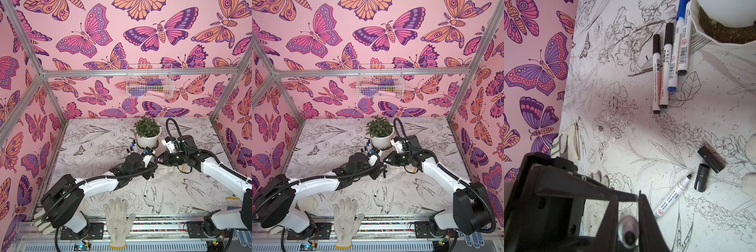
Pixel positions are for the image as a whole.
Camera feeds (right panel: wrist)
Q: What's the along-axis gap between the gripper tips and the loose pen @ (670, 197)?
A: It's 8.6 cm.
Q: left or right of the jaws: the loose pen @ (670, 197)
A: Right, no doubt.
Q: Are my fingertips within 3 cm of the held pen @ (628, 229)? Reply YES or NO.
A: YES
